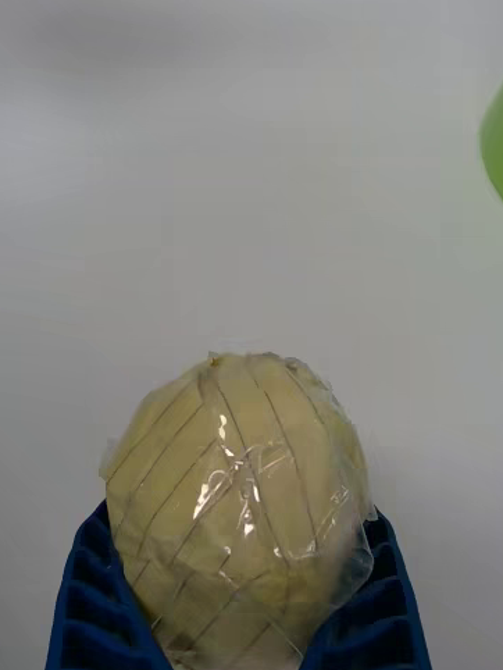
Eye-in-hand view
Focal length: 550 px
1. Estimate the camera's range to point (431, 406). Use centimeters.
26.5 cm
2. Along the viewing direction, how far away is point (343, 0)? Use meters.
0.387 m
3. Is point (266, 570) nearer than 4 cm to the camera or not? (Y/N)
N
